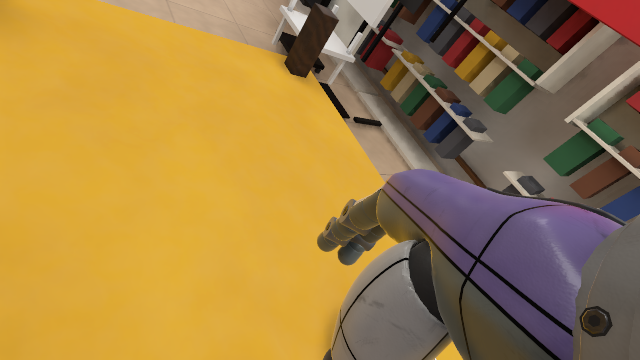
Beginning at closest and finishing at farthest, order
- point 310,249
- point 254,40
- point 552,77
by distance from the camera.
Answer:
1. point 310,249
2. point 552,77
3. point 254,40

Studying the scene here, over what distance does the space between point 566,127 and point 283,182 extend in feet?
8.74

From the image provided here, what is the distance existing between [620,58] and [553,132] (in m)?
0.60

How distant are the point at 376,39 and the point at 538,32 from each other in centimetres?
106.0

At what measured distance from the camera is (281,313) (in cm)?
46.4

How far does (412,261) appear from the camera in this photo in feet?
0.28

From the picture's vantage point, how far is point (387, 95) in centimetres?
368.9

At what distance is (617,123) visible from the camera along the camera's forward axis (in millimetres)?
2041

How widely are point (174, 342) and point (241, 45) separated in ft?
2.70

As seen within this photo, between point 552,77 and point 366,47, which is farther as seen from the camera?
point 366,47

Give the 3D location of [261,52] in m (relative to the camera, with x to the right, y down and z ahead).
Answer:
(-0.179, -0.390, 0.986)

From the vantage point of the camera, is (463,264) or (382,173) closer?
(463,264)

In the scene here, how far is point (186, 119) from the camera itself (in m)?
0.62

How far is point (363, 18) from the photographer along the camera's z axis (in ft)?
7.51

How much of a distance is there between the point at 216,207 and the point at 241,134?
0.21 meters

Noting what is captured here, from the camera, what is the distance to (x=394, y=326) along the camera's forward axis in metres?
0.08

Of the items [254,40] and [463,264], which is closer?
[463,264]

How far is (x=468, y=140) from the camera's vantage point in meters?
2.59

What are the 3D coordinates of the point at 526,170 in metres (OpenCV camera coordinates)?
(1.690, -0.078, 2.637)

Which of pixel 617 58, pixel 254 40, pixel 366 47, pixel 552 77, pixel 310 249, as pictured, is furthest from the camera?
pixel 366 47

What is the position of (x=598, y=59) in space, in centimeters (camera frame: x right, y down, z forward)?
(198.1, -85.7, 229.1)

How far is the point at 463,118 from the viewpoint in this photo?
259.9 centimetres

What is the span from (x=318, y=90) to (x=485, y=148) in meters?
2.38
